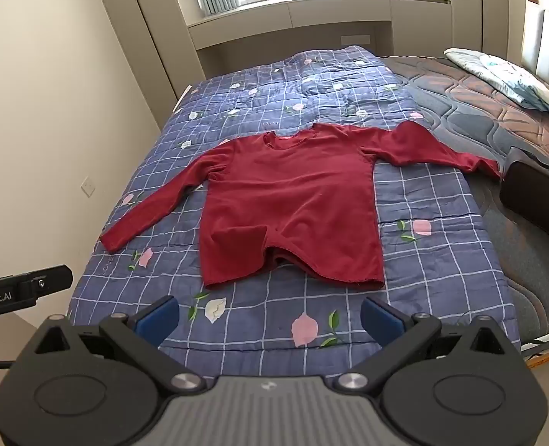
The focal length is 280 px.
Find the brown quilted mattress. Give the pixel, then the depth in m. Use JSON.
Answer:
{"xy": [478, 94], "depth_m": 0.888}

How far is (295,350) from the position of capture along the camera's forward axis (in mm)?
408

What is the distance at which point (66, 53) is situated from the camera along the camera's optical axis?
1145mm

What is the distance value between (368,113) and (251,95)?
54.0 centimetres

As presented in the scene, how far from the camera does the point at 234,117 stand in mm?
1016

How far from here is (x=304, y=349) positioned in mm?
405

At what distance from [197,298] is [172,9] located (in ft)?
6.442

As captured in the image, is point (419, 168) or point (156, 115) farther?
point (156, 115)

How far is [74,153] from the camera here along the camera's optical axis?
132.2 centimetres

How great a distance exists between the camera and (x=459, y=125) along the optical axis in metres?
0.761

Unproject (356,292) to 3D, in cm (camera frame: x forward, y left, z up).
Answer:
(44.9, -13.7, -11.5)

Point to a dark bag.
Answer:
(536, 198)

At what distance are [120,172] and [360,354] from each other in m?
1.896

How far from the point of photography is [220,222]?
63.0 cm

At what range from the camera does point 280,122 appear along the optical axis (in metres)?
0.913

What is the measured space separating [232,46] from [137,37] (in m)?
0.816

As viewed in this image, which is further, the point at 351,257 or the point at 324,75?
the point at 324,75

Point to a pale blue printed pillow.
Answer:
(505, 79)

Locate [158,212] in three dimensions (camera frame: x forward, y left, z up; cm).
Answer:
(71.4, 30.7, 2.8)

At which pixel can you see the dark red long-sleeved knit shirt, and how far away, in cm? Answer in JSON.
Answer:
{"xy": [290, 202], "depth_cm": 62.5}

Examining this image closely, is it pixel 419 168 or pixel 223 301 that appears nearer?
pixel 223 301
